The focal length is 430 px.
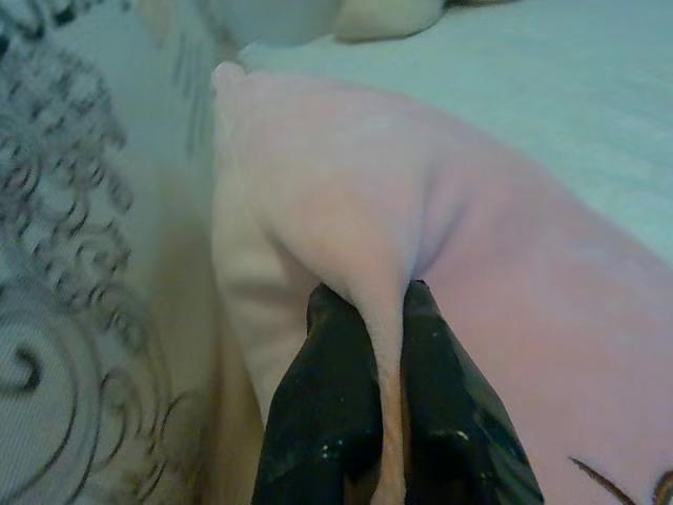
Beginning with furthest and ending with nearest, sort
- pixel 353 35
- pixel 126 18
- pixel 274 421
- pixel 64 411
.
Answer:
pixel 353 35
pixel 126 18
pixel 64 411
pixel 274 421

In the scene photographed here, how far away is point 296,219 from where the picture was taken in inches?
4.14

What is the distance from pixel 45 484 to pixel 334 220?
10.7cm

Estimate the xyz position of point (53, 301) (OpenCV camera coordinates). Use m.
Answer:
(-0.097, 0.016, 0.146)

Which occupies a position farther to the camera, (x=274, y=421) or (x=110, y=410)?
(x=110, y=410)

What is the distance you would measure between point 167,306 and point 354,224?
0.516ft

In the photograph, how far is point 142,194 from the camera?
0.764ft

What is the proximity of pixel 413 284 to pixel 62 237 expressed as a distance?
14.4 centimetres

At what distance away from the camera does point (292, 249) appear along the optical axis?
0.329ft

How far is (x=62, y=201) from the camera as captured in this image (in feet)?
0.558

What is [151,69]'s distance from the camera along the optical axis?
1.074 feet

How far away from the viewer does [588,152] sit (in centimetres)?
47.6

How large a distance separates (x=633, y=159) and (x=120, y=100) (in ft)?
1.584

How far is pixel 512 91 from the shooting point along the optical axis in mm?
616

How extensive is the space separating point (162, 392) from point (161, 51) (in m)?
0.312

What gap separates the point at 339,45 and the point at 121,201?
2.692ft

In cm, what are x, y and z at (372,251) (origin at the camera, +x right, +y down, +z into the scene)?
(0.6, -0.1, 8.2)

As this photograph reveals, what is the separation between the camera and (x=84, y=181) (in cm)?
18.8

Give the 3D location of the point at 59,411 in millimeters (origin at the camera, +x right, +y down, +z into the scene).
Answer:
(-84, 47, 130)

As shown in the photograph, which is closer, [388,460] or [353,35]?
[388,460]

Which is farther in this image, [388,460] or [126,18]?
[126,18]

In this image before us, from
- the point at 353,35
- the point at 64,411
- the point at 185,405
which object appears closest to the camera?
the point at 64,411

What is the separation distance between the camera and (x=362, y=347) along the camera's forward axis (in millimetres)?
68
